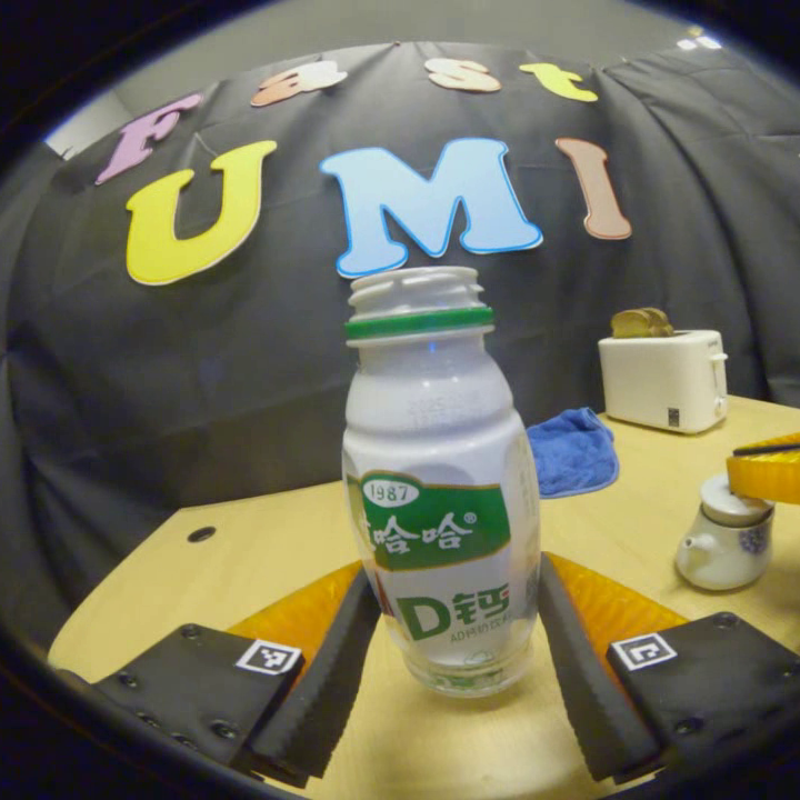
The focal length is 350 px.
(1) What's the range from the camera to the small teapot at pixel (726, 548)? Measure in cm. No need to be exact.
Solution: 18
(2) Estimate depth: the blue cloth at pixel (572, 440). Measure in cm. No need to be exact.
Solution: 56
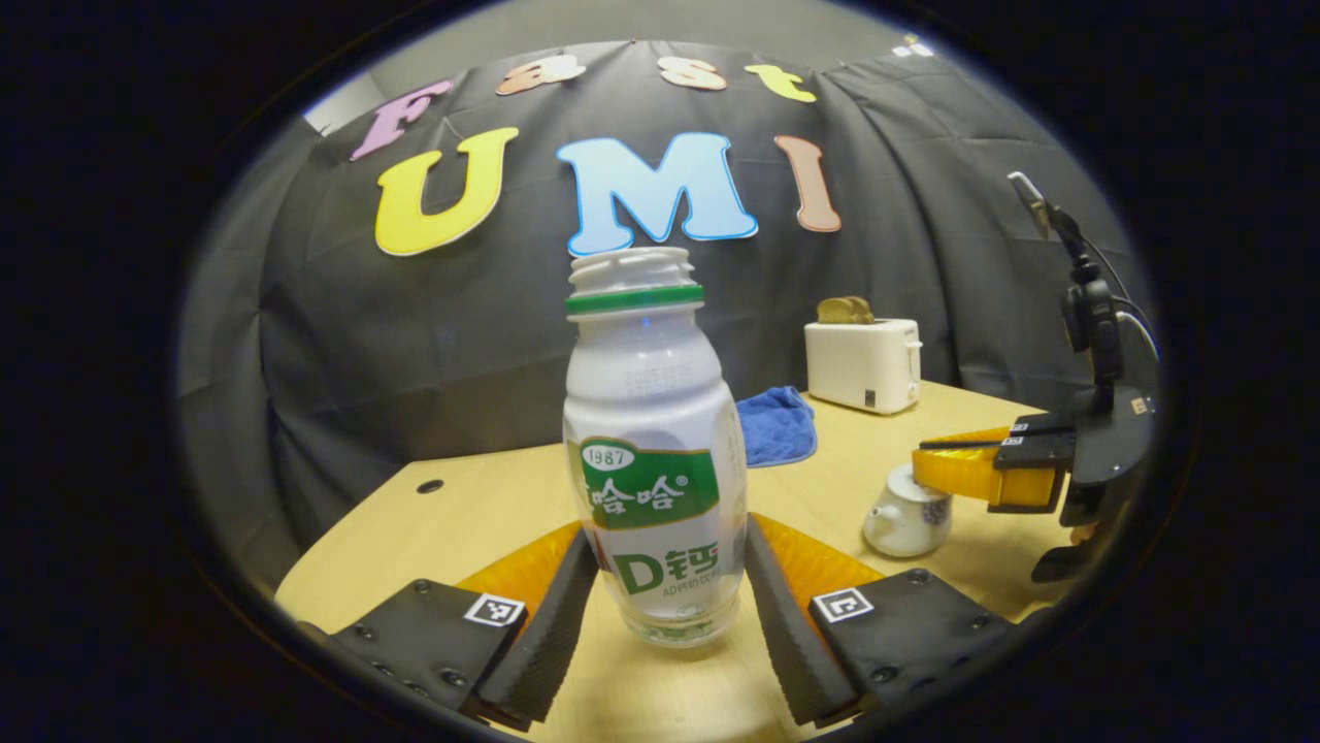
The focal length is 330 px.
(3) What's the range from the camera to the small teapot at pixel (910, 519)? Measure in cm. No need to be exact.
Solution: 19
(4) Estimate depth: the white toaster at pixel (863, 357). Measure in cm. No need to be exact.
Solution: 53
